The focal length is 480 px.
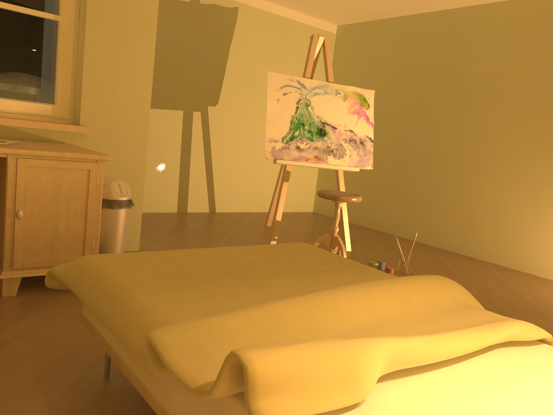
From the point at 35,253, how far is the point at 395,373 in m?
1.92

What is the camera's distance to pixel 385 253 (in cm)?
436

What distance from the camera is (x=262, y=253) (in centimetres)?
202

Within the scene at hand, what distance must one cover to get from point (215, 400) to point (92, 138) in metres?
2.49

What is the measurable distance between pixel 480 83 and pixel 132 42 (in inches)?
127

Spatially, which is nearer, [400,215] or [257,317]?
[257,317]

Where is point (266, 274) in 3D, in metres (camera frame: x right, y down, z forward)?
(-0.04, 0.24, 1.72)

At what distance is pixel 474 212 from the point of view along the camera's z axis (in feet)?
15.2

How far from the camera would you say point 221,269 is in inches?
67.4

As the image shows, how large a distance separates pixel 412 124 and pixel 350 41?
4.75 ft

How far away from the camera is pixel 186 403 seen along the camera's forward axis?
3.67 ft

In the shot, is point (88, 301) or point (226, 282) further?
point (226, 282)

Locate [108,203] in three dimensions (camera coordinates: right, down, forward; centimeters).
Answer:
(-104, -3, 296)

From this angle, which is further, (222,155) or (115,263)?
(222,155)

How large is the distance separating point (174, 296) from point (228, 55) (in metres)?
4.25

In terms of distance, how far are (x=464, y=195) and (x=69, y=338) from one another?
390 centimetres

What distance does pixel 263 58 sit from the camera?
215 inches

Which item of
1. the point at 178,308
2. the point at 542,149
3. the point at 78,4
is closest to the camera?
the point at 178,308

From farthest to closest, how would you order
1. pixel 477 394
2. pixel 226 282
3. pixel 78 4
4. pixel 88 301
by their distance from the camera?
1. pixel 78 4
2. pixel 226 282
3. pixel 88 301
4. pixel 477 394

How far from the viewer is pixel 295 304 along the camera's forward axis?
1.27 m

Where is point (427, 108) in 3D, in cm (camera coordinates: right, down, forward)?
(159, -104, 503)

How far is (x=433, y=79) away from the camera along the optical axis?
4975 mm

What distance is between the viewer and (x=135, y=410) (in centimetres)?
153
